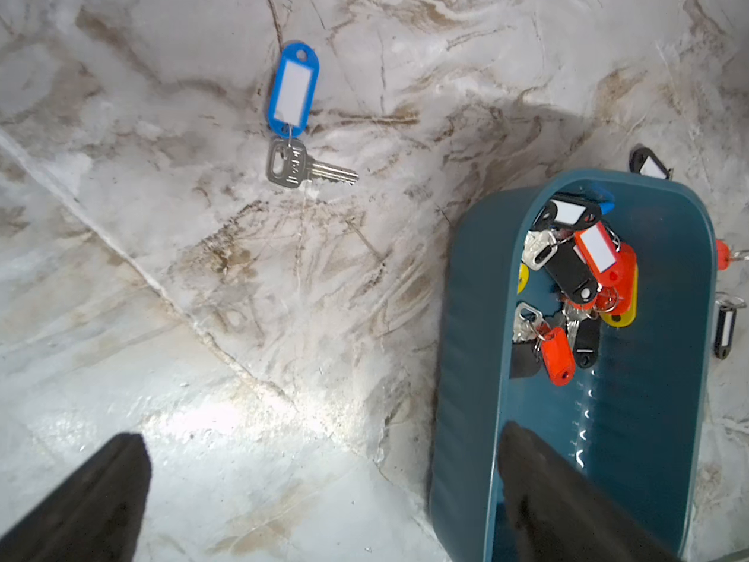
Laterally, the orange-red tag near (557, 353) lies away from the gripper tips by 16.2 cm right.
The gripper, to aim squarely at the blue-tag key near (291, 89), must move in the image up.
Measured at the fingertips, my distance to the storage box near (648, 441) is 29.3 cm.
In the photo, the blue-tag key near (291, 89) is found to the left of the gripper.
In the gripper's forward direction, the gap from the tips to the blue-tag key near (291, 89) measures 15.3 cm.
